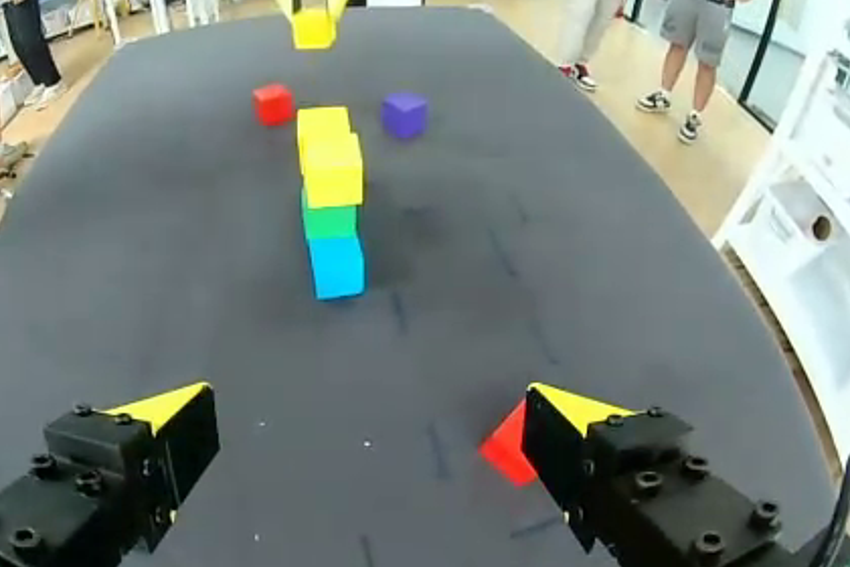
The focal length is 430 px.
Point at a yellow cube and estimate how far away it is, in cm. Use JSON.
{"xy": [334, 158], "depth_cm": 21.8}
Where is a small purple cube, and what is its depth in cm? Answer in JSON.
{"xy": [405, 112], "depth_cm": 37.4}
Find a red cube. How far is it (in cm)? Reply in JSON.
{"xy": [276, 108], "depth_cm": 39.6}
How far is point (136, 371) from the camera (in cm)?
22.4
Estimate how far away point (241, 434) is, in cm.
20.4
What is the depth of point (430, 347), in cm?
24.4
